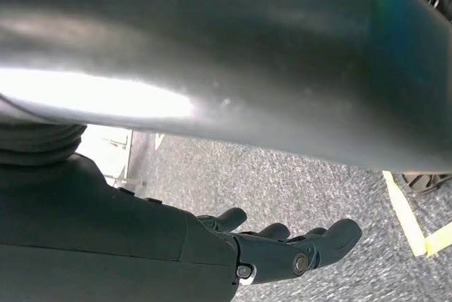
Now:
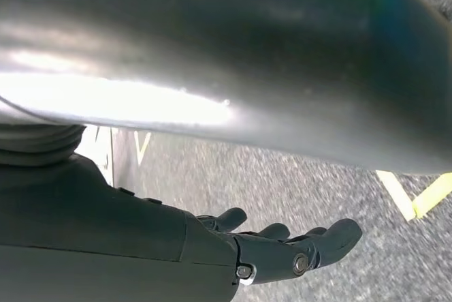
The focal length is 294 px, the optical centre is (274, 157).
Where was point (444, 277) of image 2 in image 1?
out of view
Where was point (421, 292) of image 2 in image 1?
out of view
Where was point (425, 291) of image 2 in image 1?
out of view
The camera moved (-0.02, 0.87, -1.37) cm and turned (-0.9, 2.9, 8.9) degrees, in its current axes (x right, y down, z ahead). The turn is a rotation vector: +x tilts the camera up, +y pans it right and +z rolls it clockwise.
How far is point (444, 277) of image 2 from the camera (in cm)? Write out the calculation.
Same point in image 1: out of view, so can't triangulate
Depth ≈ 41.2 cm
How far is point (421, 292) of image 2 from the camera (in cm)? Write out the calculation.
Same point in image 1: out of view, so can't triangulate
Depth ≈ 43.4 cm
